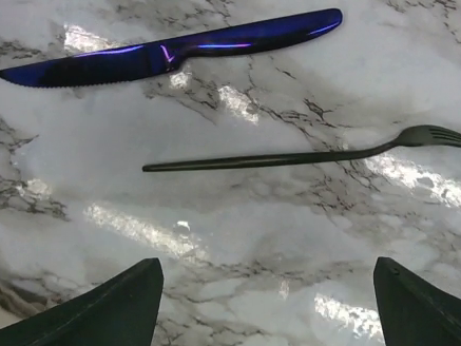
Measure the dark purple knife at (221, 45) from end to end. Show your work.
Real size ~ 20.5 cm
Edge pixels: (16, 83), (339, 24)
Apparent size = sqrt((339 - 16)**2 + (83 - 24)**2) = 328 px
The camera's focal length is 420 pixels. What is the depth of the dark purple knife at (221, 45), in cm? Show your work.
Distance from the camera = focal length * real size / apparent size = 420 * 20.5 / 328 = 26.2 cm
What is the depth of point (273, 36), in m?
0.240
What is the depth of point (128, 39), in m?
0.250
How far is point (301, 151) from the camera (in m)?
0.255
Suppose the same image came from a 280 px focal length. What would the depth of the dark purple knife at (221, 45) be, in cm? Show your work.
Distance from the camera = focal length * real size / apparent size = 280 * 20.5 / 328 = 17.5 cm
